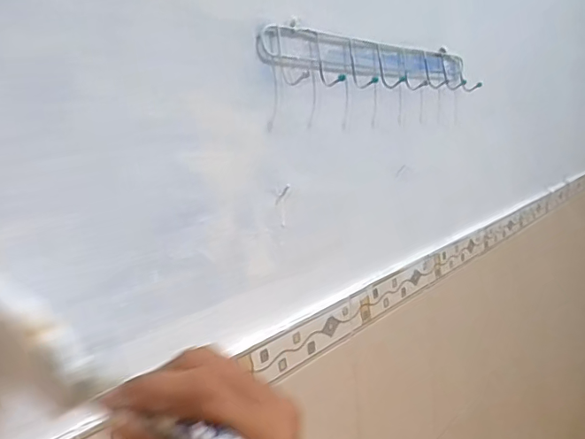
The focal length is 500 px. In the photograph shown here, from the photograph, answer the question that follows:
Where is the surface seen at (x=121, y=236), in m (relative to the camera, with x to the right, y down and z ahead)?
(-0.127, 0.013, 0.368)

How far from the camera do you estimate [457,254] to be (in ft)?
2.549

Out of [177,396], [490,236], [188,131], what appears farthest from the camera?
[490,236]

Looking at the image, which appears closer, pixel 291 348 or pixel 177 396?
pixel 177 396

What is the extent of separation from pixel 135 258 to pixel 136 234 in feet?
0.057

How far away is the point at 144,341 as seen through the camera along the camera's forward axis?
1.202 feet

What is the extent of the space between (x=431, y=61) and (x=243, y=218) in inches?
15.88

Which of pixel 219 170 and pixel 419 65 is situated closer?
pixel 219 170

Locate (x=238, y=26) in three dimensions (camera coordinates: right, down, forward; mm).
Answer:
(-47, -167, 430)

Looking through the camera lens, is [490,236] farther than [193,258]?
Yes

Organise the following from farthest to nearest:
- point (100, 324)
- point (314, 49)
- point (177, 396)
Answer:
point (314, 49)
point (100, 324)
point (177, 396)

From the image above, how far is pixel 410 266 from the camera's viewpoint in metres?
0.667

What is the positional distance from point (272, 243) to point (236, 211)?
57 mm

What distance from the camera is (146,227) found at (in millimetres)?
378

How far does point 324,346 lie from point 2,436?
0.314 m

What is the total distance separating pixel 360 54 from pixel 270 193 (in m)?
0.216

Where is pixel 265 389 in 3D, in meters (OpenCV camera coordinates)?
(-0.012, 0.074, 0.217)

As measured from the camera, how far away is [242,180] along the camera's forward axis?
1.448 ft

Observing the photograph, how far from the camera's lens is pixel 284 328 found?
482mm

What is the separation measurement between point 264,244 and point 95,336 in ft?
0.570

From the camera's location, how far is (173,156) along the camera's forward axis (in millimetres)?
391

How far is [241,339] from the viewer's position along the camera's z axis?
0.429 meters

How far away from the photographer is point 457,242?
30.65 inches
